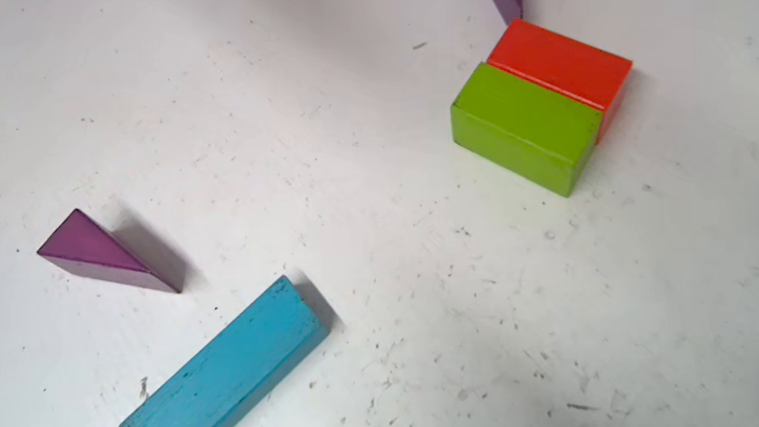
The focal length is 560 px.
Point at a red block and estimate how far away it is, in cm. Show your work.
Pixel: (564, 65)
Endpoints: (498, 43), (619, 103)
Apparent size = sqrt((619 - 498)**2 + (103 - 43)**2) = 135 px
Physical size ~ 6.1 cm
Distance = focal length * physical size / apparent size = 560 * 6.1 / 135 = 25.3 cm
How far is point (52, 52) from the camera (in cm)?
37.6
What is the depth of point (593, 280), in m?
0.24
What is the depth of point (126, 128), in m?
0.33
